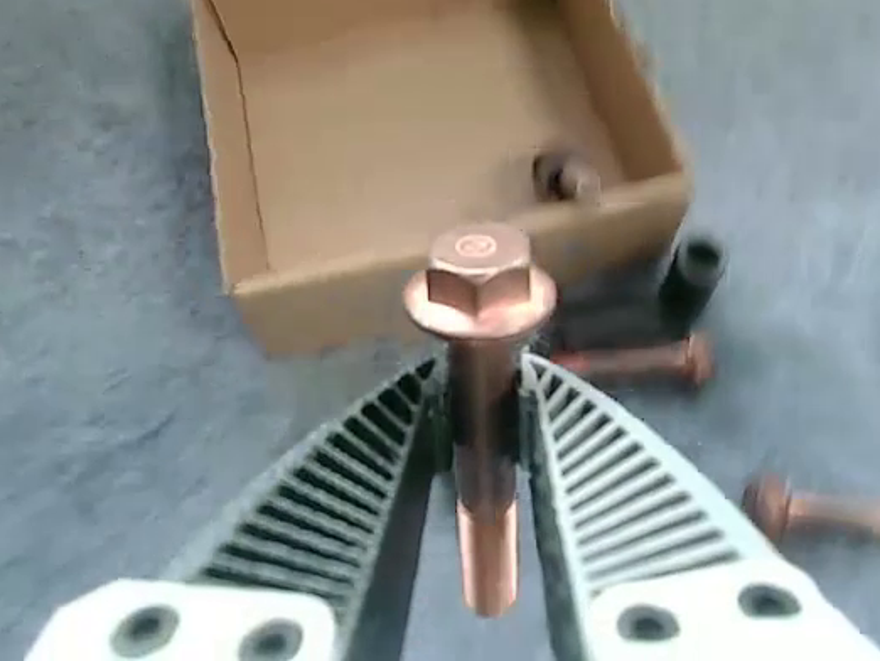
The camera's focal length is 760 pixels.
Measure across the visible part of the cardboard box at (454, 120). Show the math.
Real size ≈ 15.5 cm
Opposite edges: (211, 165), (649, 85)
Size in the image = √((649 − 211)² + (165 − 85)²) = 445 px
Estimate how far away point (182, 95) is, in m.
0.336
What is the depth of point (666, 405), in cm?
26.4
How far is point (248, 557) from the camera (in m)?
0.085
